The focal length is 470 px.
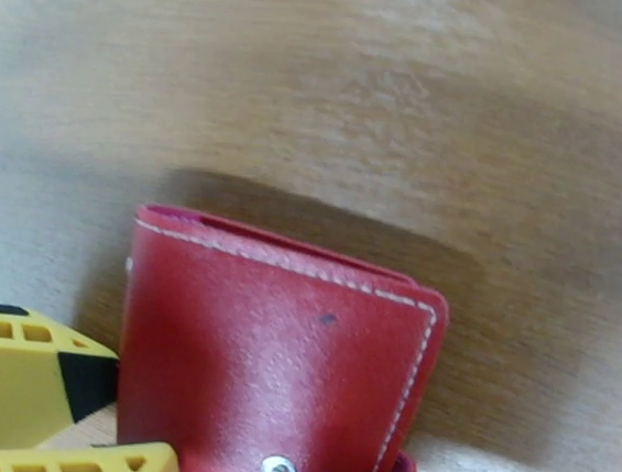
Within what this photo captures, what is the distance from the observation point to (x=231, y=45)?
11.4 centimetres

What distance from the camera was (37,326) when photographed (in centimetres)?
11.8

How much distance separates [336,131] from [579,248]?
64 millimetres

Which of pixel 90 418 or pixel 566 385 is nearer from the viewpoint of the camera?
pixel 566 385

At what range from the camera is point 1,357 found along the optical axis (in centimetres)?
10.4

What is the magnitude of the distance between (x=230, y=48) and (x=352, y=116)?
0.124ft

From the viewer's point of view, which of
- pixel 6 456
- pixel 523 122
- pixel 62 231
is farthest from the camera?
pixel 62 231

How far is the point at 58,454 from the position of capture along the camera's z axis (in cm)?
7.5

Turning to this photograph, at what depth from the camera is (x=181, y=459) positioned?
0.112 m

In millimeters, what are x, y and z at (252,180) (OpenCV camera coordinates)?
(-15, -14, 116)

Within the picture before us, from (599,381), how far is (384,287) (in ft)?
0.206

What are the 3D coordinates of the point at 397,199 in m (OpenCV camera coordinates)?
(0.020, -0.009, 0.106)

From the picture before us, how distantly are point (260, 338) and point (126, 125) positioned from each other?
0.074 m

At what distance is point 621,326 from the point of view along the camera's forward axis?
92 millimetres

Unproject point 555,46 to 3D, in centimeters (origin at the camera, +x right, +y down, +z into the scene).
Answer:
(5.8, -4.6, 9.0)

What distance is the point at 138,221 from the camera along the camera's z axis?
10.9 centimetres

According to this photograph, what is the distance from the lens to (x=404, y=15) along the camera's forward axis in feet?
0.328

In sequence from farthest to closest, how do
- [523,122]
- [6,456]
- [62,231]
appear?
1. [62,231]
2. [523,122]
3. [6,456]

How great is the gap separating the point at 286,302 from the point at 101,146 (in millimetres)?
78

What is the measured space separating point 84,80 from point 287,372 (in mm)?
109

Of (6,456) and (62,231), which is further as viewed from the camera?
(62,231)

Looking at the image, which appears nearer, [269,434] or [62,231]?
[269,434]

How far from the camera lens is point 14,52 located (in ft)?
0.457
